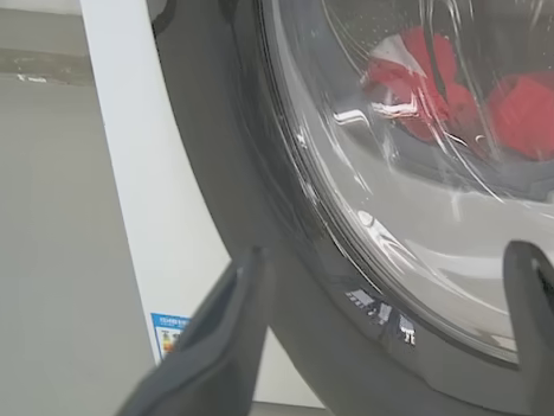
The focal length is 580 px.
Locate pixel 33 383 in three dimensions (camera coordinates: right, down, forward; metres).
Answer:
(-0.233, 0.171, 0.646)

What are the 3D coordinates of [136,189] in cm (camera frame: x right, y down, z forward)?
(-9.9, -1.4, 45.7)

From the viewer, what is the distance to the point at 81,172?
0.961 metres

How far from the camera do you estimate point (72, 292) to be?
0.746 metres

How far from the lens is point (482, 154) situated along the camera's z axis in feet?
1.393

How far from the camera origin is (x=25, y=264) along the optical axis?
31.10 inches

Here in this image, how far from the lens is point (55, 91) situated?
1.206 metres

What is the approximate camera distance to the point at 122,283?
2.458 ft

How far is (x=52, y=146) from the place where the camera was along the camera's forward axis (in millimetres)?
1031

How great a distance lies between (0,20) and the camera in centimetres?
130.3

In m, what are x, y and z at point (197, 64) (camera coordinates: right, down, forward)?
(-0.045, -0.083, 0.351)

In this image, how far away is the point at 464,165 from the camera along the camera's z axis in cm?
42.2
